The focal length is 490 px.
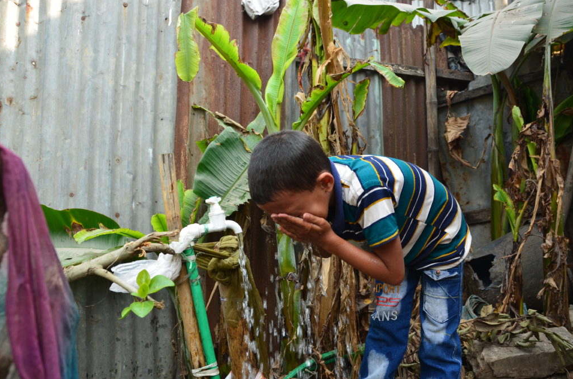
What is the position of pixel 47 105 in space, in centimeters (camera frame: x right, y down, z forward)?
(-148, -52, 300)

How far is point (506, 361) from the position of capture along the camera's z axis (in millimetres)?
2598

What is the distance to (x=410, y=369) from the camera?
9.27 ft

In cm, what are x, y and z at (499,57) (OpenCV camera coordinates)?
(135, -83, 307)

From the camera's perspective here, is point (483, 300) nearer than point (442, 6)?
Yes

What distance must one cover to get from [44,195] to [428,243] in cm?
225

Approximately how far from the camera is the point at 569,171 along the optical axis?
3.52m

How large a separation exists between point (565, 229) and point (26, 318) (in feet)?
12.7

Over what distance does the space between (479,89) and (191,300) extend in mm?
3282

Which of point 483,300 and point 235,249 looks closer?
point 235,249

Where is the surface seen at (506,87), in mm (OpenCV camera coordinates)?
(1738, -804, 3839)

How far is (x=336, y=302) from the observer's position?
284 centimetres

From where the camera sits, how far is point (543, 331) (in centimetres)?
260

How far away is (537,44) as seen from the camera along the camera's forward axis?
3.58 metres

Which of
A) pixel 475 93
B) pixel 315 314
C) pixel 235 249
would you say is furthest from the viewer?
pixel 475 93

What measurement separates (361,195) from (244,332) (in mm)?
1188

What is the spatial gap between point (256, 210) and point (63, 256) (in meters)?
1.27

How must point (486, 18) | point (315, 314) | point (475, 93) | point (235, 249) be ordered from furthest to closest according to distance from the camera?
1. point (475, 93)
2. point (486, 18)
3. point (315, 314)
4. point (235, 249)

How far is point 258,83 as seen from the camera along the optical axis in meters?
3.00

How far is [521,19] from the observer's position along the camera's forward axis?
3265mm

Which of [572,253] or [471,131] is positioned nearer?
[572,253]

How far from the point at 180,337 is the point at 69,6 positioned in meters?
2.20

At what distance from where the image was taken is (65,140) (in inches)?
119
